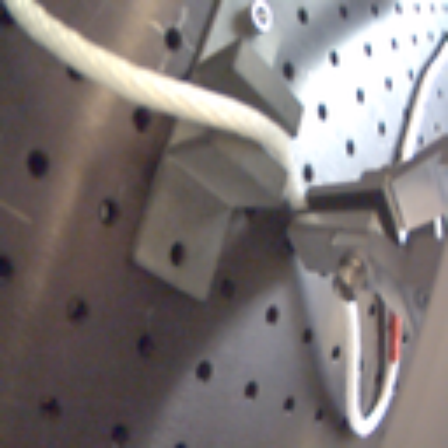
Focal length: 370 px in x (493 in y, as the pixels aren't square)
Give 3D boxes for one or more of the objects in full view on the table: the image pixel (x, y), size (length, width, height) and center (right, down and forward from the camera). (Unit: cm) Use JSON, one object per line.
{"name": "gray metal bracket", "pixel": [208, 176], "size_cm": [3.4, 2.9, 2.8], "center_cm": [-0.6, -0.1, 11.2]}

